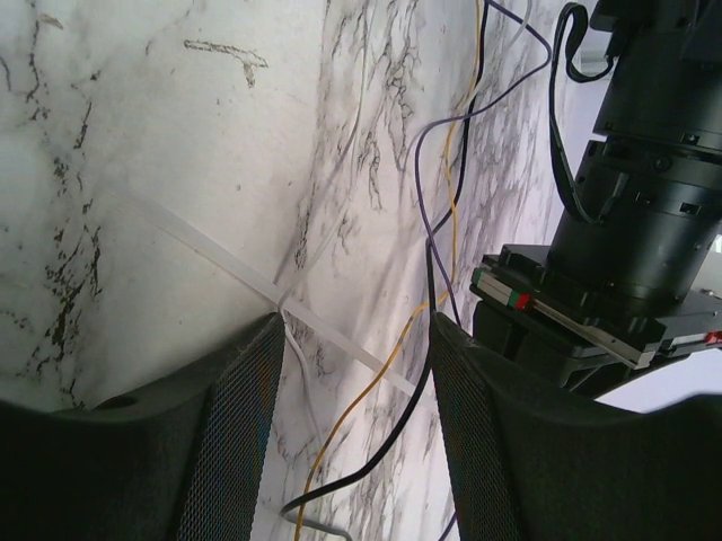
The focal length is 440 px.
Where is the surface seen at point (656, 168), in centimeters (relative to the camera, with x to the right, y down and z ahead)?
(10.7, -3.8, 16.1)

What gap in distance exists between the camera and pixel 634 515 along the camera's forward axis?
0.150 feet

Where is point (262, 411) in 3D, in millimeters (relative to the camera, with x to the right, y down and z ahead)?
(-28, 39, 122)

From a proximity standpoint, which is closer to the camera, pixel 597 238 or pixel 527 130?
pixel 597 238

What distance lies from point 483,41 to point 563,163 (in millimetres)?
151

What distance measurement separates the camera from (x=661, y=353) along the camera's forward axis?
18.2 centimetres

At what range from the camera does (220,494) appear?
0.287 ft

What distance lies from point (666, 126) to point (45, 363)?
0.658 feet

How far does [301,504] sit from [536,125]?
16.50 inches

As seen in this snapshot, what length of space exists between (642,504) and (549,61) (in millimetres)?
502

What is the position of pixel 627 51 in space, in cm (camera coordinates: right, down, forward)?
(10.3, -8.6, 17.0)

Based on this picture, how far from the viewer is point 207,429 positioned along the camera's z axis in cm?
8.0

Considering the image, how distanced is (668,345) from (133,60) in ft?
0.679

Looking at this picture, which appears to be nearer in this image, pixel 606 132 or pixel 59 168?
pixel 59 168

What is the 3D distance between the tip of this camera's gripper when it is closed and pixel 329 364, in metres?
0.045

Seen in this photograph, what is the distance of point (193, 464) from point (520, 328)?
0.150m

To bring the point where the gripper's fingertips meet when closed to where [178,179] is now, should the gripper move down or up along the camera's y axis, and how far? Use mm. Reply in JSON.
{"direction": "up", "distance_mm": 42}

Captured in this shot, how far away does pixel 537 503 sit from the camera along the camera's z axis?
0.209 ft

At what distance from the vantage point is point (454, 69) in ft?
0.822

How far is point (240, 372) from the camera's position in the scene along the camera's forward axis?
0.101m

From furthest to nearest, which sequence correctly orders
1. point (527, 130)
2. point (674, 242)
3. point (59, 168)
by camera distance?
point (527, 130)
point (674, 242)
point (59, 168)

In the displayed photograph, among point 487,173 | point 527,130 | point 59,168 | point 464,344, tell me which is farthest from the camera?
point 527,130

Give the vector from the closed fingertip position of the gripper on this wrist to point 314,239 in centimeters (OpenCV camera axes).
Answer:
(-1.3, -3.0, 1.6)

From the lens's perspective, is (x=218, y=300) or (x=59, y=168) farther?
(x=218, y=300)

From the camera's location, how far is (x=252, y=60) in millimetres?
126

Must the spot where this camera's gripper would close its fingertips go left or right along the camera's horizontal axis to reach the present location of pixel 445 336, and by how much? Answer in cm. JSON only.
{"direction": "right", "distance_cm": 2.9}

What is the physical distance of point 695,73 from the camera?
0.492ft
